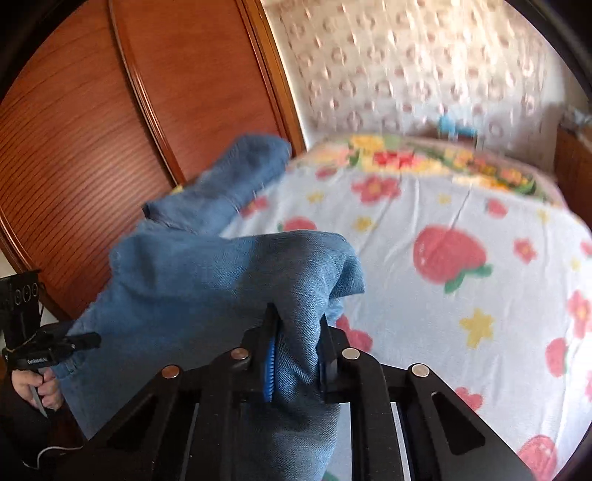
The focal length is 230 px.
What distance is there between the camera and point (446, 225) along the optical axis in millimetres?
272

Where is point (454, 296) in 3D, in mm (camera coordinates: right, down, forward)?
(173, 45, 202)

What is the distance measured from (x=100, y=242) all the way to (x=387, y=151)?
1303 mm

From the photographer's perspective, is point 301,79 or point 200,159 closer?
point 200,159

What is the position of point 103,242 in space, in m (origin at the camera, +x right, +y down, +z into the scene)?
(-0.645, -0.040, 0.586)

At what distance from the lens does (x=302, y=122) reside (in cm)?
191.5

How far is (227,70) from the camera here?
0.748 m

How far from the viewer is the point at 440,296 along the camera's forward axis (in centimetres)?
20.8

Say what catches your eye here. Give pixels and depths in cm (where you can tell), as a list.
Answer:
- bed (463, 229): 25.8 cm
- wooden wardrobe (111, 111)

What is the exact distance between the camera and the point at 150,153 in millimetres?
646

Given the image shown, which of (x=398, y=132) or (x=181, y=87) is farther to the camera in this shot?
(x=398, y=132)

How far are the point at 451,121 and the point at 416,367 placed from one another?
186.1 cm

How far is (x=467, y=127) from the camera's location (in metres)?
1.122

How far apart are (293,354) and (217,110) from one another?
100.6cm

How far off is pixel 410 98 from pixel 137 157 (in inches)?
68.75

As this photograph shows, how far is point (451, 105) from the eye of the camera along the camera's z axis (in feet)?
3.602

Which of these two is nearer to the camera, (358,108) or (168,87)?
(168,87)

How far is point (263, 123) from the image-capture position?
1011 millimetres
